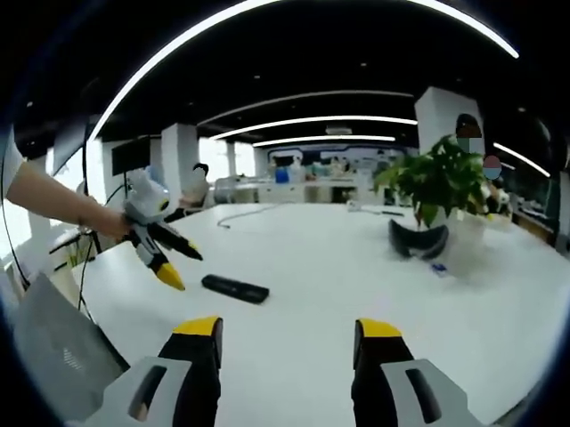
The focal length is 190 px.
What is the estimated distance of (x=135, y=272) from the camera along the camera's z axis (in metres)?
0.398

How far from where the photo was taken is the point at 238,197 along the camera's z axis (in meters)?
3.151

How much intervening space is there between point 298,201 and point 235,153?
3.081 m

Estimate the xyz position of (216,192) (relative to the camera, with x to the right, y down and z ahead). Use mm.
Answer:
(-1151, -618, 2972)

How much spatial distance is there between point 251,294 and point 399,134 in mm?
5432

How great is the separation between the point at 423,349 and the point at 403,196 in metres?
0.431

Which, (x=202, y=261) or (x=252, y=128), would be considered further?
(x=252, y=128)

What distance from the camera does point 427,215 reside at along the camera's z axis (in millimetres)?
390

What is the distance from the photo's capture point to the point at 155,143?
3329 millimetres

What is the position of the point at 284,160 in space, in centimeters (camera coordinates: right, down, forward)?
(-2.8, -188.3, 490.6)

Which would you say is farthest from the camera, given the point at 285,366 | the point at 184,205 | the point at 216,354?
the point at 184,205

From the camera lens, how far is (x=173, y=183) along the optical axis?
135.66 inches

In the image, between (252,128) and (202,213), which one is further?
(252,128)

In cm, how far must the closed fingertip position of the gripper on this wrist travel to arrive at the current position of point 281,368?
12.3

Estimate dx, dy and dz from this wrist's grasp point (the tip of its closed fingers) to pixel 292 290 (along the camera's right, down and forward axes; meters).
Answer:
(0.002, 0.058, 0.210)

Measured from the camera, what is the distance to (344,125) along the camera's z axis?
4.381 meters

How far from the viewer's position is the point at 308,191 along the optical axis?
9.904 ft

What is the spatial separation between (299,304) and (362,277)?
149 mm

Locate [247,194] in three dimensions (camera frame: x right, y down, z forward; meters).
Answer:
(-0.665, -0.608, 3.181)

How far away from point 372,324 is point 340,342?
15.4cm

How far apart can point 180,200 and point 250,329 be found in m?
2.491

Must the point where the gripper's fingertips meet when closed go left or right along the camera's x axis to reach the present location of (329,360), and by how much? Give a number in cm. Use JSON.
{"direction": "right", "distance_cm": 4.2}

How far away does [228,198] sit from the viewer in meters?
2.952

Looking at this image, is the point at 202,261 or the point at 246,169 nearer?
the point at 202,261

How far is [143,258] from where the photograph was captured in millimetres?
233

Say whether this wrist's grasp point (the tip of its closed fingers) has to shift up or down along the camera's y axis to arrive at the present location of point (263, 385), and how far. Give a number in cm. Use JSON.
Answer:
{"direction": "down", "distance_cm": 11.9}

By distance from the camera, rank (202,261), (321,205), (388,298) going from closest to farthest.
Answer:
(388,298) < (202,261) < (321,205)
